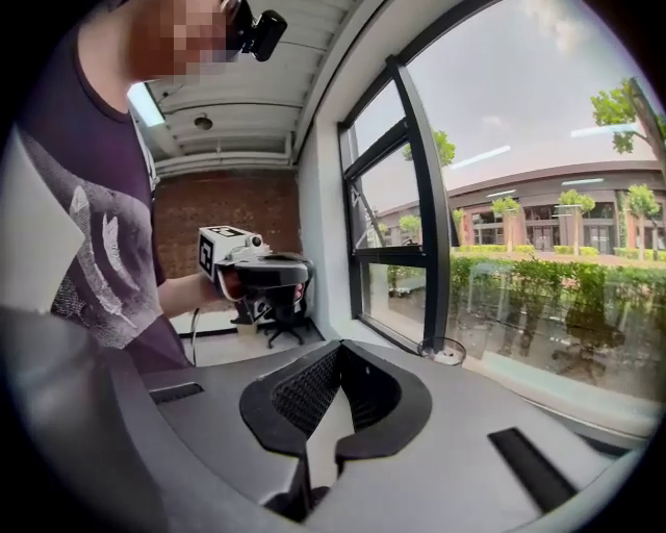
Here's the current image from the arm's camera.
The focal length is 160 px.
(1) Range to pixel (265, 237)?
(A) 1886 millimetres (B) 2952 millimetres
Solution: A
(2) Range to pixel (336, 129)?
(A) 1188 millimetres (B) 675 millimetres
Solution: A
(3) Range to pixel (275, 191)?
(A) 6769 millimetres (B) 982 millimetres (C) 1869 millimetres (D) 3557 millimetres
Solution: C
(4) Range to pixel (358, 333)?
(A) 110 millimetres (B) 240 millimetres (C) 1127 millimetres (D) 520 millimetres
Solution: C
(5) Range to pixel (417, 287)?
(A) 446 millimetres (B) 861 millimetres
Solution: B
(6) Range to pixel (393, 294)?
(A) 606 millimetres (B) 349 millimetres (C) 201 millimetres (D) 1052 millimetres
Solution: D
